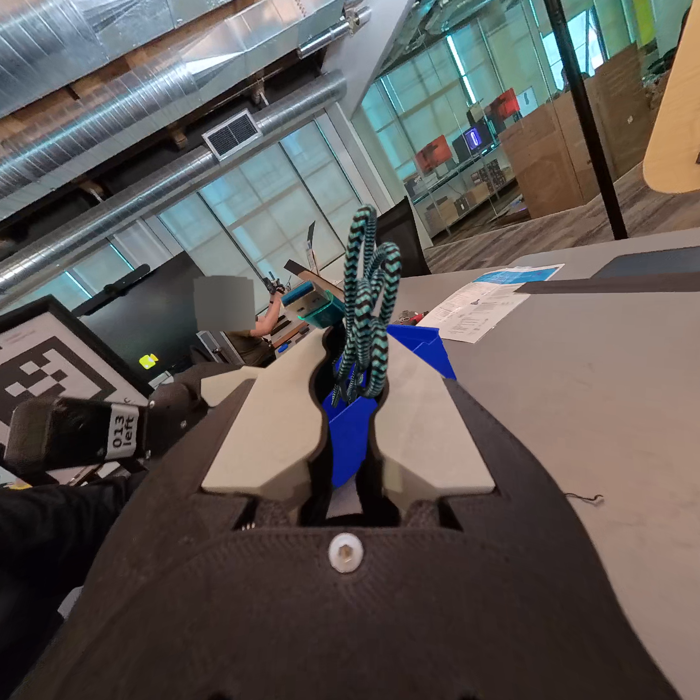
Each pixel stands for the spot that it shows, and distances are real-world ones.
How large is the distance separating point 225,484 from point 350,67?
5.41m

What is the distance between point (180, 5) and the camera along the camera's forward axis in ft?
6.61

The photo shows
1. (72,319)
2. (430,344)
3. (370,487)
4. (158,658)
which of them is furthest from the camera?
(72,319)

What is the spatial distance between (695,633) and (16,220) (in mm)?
5177

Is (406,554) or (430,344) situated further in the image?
(430,344)

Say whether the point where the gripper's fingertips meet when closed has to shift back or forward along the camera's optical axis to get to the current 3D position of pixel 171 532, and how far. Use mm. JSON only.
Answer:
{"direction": "back", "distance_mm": 97}

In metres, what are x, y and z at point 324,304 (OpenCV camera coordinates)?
(-0.009, -0.016, 0.102)

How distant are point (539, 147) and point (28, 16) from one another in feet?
12.16

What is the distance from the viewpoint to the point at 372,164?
479.7 cm

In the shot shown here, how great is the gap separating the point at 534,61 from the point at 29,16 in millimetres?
5893

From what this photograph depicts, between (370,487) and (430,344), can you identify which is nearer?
(370,487)

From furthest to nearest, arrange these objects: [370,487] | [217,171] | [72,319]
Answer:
[217,171] > [72,319] > [370,487]

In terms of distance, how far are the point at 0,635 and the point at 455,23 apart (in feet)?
23.36

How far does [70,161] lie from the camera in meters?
2.47

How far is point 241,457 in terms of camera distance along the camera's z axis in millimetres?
69

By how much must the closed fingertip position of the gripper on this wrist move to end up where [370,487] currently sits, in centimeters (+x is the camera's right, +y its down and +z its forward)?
(2.7, 19.8, 23.9)

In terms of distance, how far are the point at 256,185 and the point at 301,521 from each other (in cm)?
547.2

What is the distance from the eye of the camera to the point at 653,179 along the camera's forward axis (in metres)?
0.30

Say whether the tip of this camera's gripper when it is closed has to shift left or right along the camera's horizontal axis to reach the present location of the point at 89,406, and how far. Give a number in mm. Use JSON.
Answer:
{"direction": "left", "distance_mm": 177}

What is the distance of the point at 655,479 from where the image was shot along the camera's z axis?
0.24 meters

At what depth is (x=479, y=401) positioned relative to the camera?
43.4 cm

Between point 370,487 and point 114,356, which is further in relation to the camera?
point 114,356

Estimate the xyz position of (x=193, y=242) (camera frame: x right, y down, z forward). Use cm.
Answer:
(-249.1, -171.4, 467.2)

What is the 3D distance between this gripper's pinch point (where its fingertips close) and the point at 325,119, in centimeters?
601.3

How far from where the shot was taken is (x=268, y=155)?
4.77 metres

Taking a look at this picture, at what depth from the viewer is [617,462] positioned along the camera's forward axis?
0.27m

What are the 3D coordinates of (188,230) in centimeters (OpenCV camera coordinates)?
(-254.7, -187.5, 462.7)
